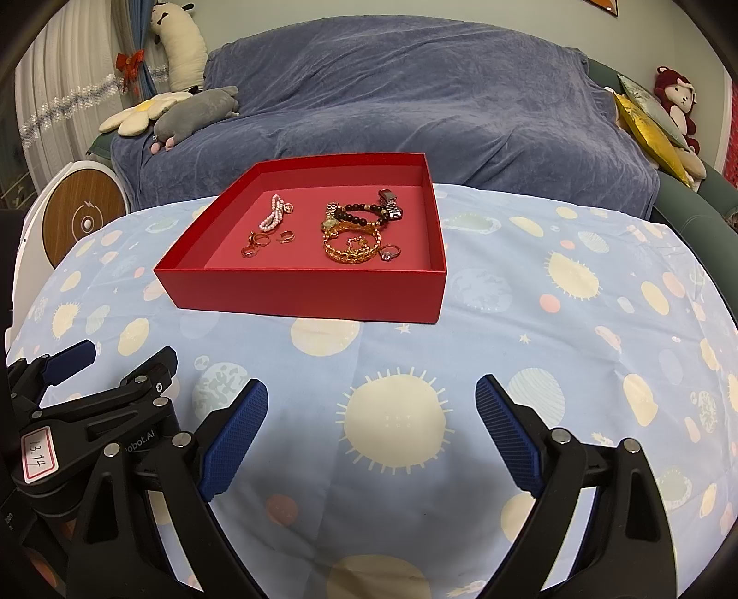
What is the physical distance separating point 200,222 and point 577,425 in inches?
14.91

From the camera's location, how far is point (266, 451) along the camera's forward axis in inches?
5.69

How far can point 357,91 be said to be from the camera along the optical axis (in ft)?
3.01

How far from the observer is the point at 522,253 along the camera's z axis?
259mm

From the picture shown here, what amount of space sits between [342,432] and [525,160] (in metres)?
0.86

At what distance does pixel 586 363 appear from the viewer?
0.17 meters

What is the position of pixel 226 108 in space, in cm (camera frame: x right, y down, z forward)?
(-65.4, -87.5, 96.0)

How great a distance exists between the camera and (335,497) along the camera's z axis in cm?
12.6

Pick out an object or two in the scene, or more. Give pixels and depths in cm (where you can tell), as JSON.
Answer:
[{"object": "red open box", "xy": [305, 290], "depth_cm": 19.4}, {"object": "gold chain bracelet", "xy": [353, 247]}, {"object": "dark bead bracelet", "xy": [362, 213]}, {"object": "stone ring", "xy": [390, 252]}, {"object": "pearl bracelet", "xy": [272, 217]}, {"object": "light blue cloth", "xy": [577, 323], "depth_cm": 19.6}]

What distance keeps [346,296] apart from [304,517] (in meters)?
0.14

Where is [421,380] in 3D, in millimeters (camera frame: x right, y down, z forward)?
(34, 53, 176)

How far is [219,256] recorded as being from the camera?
28.2 cm

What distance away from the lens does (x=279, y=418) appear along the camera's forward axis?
16.1 centimetres

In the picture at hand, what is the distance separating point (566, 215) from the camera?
0.32m

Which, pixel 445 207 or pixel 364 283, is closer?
pixel 364 283

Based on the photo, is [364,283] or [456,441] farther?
[364,283]

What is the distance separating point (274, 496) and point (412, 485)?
0.08m

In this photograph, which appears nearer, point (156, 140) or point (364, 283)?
point (364, 283)
